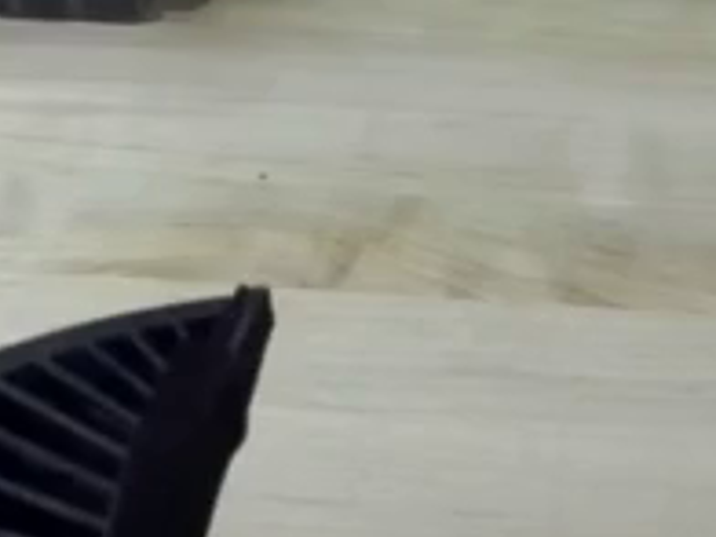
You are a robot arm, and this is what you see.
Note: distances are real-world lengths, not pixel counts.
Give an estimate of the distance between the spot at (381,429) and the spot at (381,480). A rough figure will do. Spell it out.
eighteen millimetres

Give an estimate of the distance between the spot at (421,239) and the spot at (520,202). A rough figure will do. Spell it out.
thirty-six millimetres

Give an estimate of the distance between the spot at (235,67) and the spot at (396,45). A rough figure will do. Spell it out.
sixty millimetres

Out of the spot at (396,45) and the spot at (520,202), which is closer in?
the spot at (520,202)

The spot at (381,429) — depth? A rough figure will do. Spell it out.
three hundred seventy-four millimetres

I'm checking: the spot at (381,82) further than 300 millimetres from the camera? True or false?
true

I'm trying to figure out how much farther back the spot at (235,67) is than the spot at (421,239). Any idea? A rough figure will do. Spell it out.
seventy-six millimetres

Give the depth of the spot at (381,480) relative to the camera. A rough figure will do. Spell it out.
three hundred sixty millimetres

